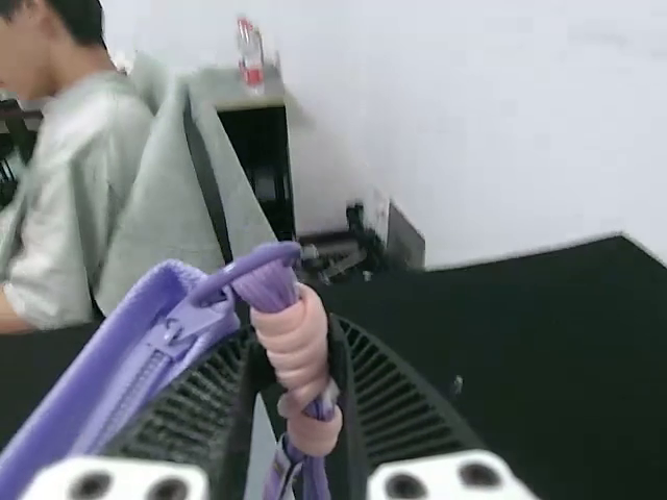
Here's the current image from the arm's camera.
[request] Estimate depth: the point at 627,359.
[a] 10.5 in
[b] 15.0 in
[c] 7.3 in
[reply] b
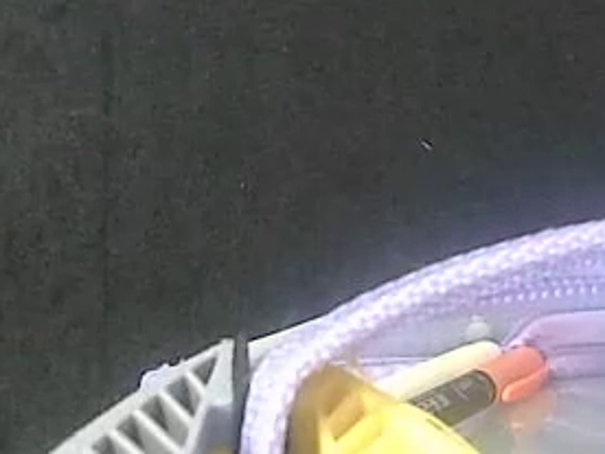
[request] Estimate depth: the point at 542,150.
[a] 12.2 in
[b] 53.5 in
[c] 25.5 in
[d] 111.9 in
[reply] a
